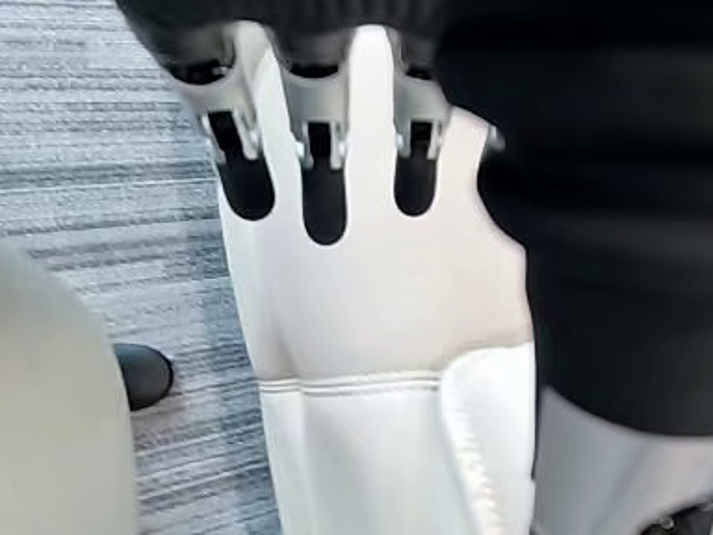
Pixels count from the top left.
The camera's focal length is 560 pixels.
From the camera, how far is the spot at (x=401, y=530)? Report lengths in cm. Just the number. 26.5
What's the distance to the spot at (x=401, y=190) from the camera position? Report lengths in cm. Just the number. 17.0
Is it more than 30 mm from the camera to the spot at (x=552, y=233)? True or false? true
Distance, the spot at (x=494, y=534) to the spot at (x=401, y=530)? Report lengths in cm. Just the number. 6.5
